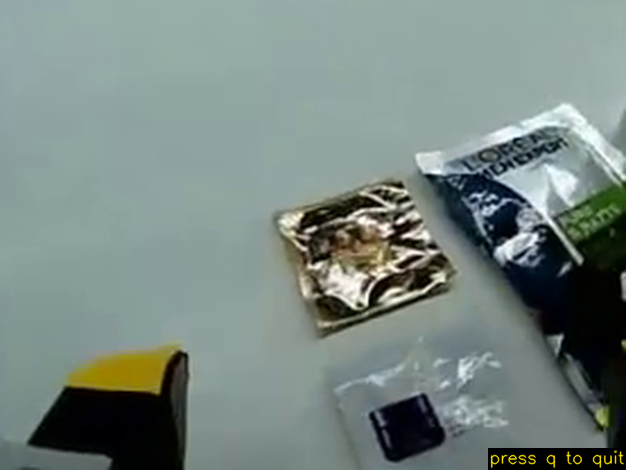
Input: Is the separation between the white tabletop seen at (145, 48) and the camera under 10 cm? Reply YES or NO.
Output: NO
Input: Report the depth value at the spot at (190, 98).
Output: 27.8 cm
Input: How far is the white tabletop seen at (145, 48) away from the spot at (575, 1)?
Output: 37.4 cm
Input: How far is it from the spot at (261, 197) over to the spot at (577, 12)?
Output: 32.2 cm
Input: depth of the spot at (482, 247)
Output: 20.6 cm
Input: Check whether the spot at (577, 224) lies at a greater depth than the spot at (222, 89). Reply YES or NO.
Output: NO
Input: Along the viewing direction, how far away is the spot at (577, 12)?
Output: 33.5 cm
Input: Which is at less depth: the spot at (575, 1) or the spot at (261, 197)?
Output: the spot at (261, 197)
